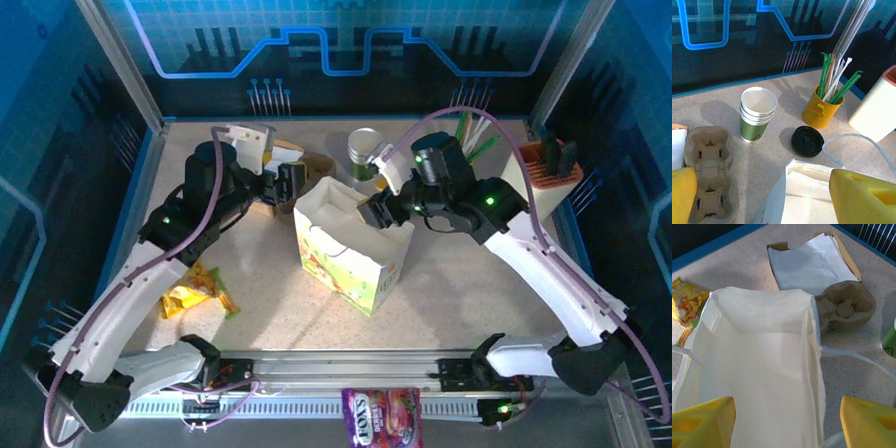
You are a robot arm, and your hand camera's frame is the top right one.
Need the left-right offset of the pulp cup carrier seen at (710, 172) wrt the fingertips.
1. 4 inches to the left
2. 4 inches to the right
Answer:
1
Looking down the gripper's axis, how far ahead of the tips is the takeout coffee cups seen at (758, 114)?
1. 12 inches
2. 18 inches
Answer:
1
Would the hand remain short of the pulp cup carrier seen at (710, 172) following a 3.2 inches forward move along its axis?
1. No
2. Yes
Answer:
2
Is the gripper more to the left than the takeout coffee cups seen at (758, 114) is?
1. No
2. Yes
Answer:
1
